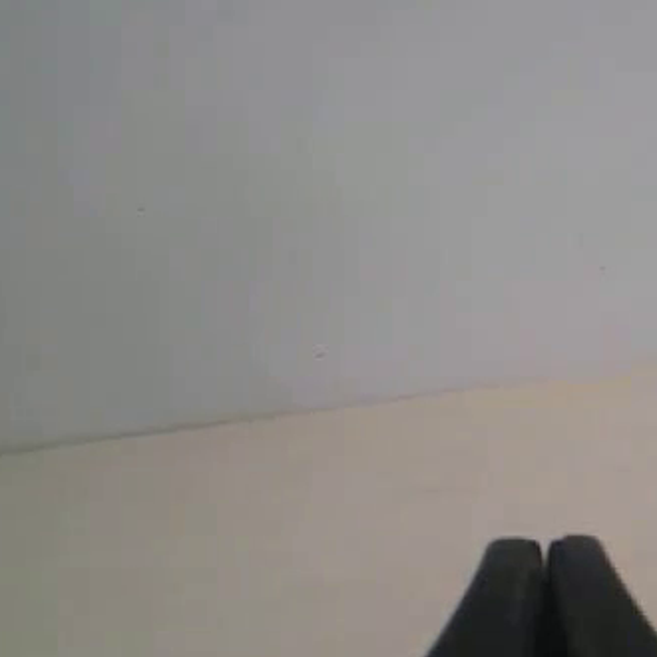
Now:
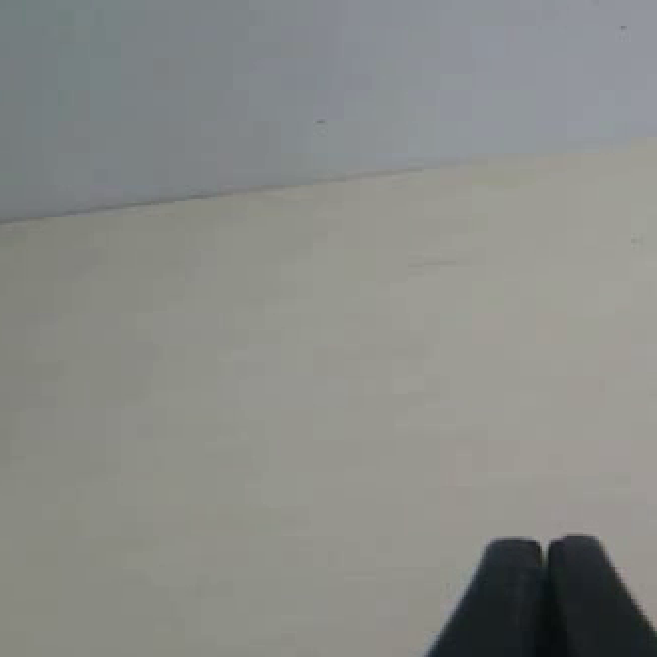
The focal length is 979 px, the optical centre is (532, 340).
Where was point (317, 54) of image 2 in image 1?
[324, 291]
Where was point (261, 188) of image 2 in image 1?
[265, 413]
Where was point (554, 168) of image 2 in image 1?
[546, 392]
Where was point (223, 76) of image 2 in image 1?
[236, 311]
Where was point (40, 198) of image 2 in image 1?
[50, 425]
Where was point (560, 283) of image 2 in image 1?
[553, 510]
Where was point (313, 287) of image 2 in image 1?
[312, 515]
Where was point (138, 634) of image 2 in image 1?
out of view
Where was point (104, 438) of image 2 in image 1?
out of view
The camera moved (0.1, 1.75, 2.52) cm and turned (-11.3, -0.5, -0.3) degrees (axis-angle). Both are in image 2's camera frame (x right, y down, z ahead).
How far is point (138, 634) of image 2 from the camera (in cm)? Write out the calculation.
Same point in image 1: out of view, so can't triangulate
Depth by eye: about 36.3 cm
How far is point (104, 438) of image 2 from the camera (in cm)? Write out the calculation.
Same point in image 1: out of view, so can't triangulate
Depth by eye: about 46.5 cm
